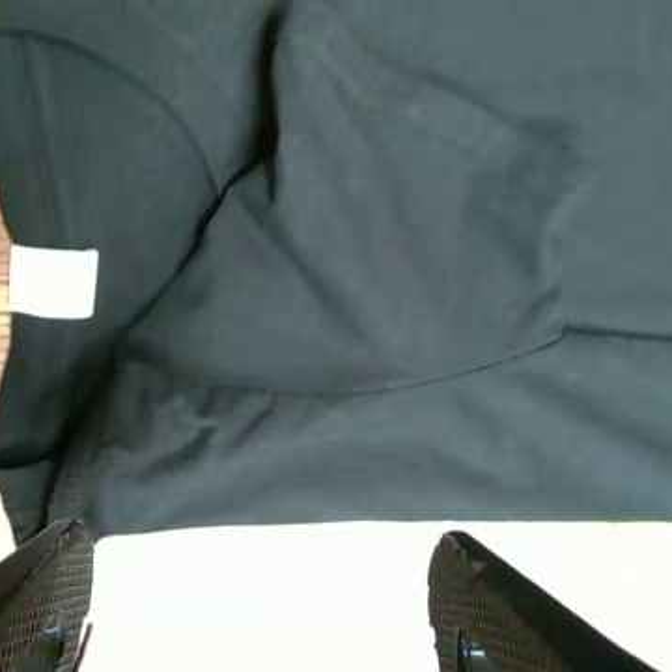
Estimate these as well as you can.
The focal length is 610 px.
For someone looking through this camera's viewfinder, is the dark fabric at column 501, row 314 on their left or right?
Right.
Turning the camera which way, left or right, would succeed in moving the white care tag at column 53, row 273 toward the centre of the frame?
Left.
